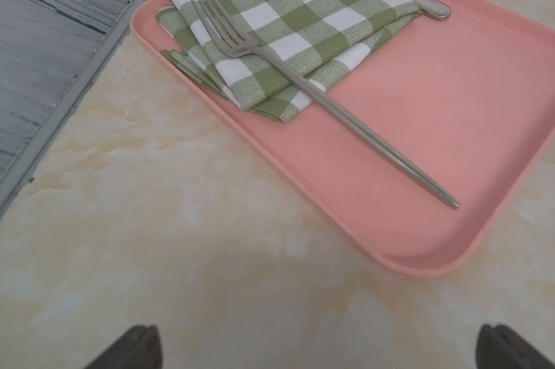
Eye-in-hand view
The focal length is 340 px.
- Locate a slim steel fork and estimate the distance from the camera (cm).
- (x=315, y=95), 22.2 centimetres
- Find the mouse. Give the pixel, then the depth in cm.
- This image doesn't seem to have a mouse in it.
- Find a matte pink tray. Give the pixel, then the depth in cm.
- (x=441, y=95), 23.0 centimetres
